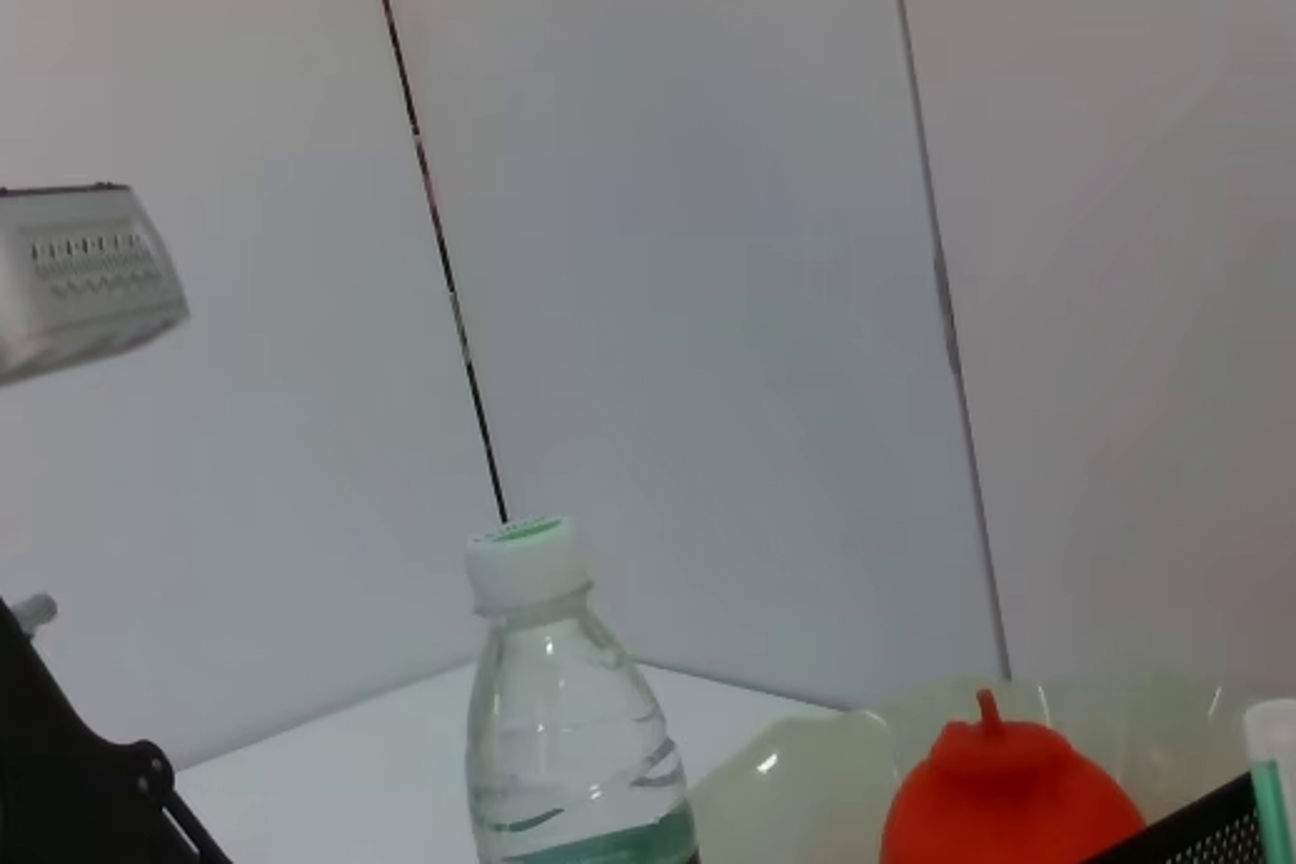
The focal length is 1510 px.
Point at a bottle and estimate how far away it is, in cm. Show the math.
Pixel: (573, 765)
Edge pixels: (477, 847), (688, 805)
Apparent size = sqrt((688 - 477)^2 + (847 - 805)^2) = 215 px
Actual size ≈ 5.8 cm
Depth = focal length * actual size / apparent size = 1510 * 5.8 / 215 = 40.7 cm
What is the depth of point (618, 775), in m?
0.40
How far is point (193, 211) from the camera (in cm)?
84.9
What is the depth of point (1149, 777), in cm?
52.6
